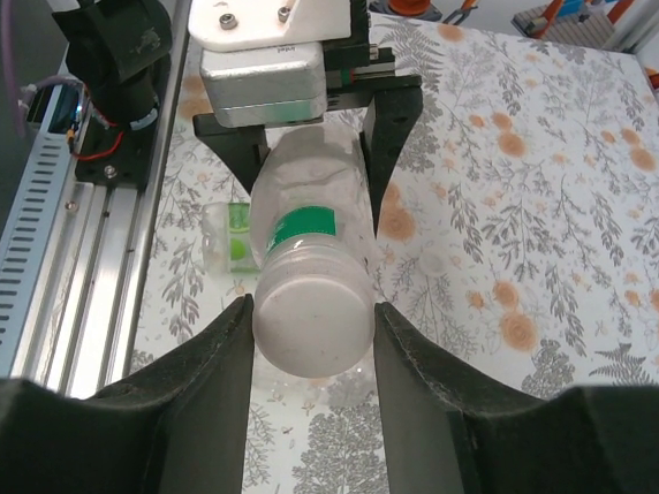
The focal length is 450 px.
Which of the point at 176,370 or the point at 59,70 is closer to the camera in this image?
the point at 176,370

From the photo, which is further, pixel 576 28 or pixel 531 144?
pixel 576 28

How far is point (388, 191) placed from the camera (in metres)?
0.528

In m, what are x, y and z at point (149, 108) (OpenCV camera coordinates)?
(-0.192, -0.147, 0.478)

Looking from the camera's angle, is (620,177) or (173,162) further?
(620,177)

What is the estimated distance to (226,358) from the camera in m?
0.093

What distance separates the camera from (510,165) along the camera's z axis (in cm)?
58.6

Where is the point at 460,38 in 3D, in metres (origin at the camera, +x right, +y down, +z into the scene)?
(0.198, -0.316, 0.690)

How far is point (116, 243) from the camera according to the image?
43.4 centimetres

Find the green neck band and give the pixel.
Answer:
(305, 223)

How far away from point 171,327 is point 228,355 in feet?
1.112

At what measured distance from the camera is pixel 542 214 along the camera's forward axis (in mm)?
557

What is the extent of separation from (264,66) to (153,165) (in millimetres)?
376

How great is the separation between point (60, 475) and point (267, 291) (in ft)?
0.348

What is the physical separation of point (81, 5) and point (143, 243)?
0.207 meters

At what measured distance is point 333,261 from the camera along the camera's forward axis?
14.3 cm

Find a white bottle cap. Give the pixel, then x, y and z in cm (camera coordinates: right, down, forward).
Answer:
[310,313], at (-0.6, 2.0, 13.8)

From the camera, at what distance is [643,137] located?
664 mm

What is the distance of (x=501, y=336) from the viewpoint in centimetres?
46.8
